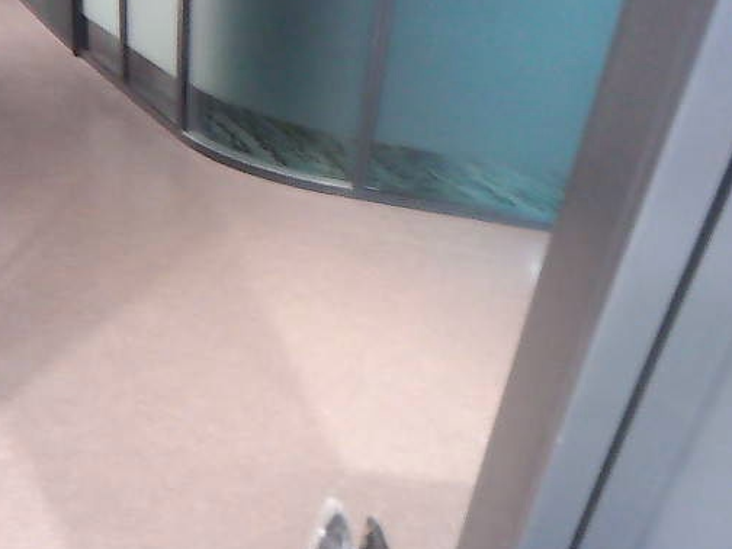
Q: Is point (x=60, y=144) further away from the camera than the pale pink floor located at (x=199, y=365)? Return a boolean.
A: True
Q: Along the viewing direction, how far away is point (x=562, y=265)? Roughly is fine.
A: 1 foot.
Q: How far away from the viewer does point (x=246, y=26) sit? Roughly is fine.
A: 8 feet.
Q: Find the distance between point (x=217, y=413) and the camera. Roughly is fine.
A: 5 feet.
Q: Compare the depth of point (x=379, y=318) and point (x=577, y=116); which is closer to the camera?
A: Point (x=379, y=318).
